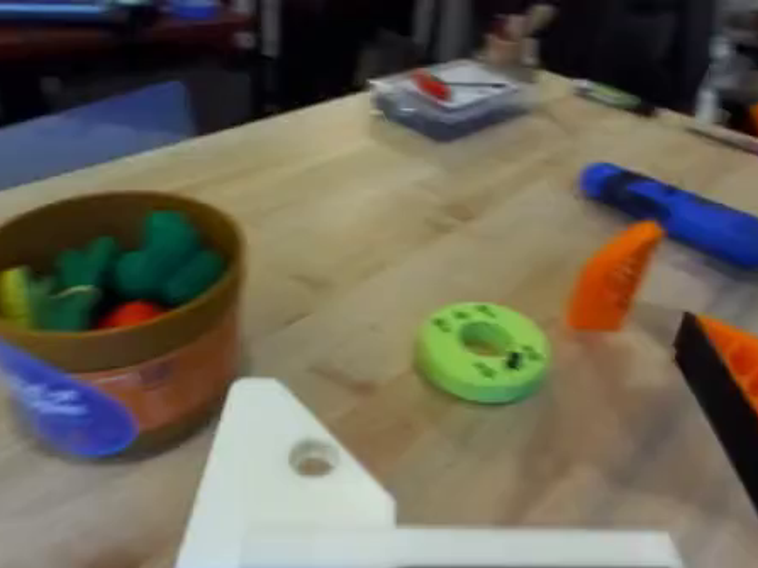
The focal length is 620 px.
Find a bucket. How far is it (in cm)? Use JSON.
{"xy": [116, 389], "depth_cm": 29.7}
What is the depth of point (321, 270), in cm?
50.1
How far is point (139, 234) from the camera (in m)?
0.384
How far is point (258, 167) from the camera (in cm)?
63.9
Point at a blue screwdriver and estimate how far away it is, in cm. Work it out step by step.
Location: (719, 229)
Opposite edges: (685, 243), (701, 197)
Span in pixels = √((701 − 685)² + (243 − 197)²) = 49 px
Actual span ≈ 4.5 cm
Depth = focal length × actual span / span in pixels = 620 × 4.5 / 49 = 56.9 cm
